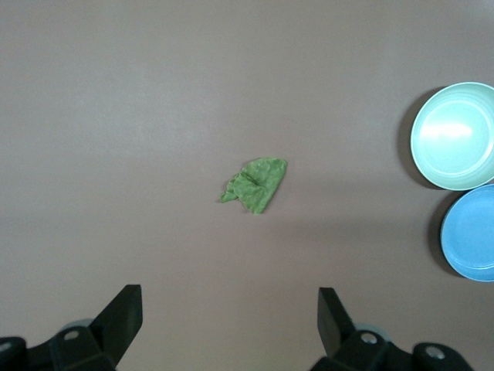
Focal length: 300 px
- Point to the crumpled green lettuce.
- (256, 184)
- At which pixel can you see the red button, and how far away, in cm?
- can't see any red button
